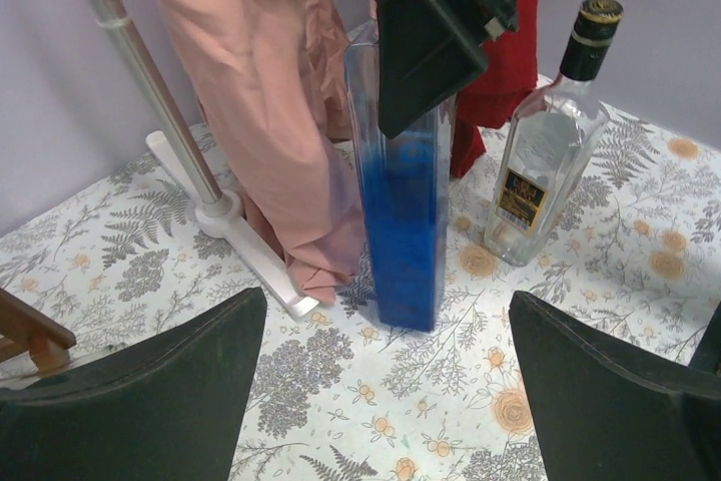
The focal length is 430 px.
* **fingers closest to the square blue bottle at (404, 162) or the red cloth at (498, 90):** the square blue bottle
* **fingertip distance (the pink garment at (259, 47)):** 19.9cm
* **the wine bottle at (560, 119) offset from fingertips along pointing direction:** 22.2cm
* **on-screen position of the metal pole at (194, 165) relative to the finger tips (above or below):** above
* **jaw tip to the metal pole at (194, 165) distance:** 38.6cm
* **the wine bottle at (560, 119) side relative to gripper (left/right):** right
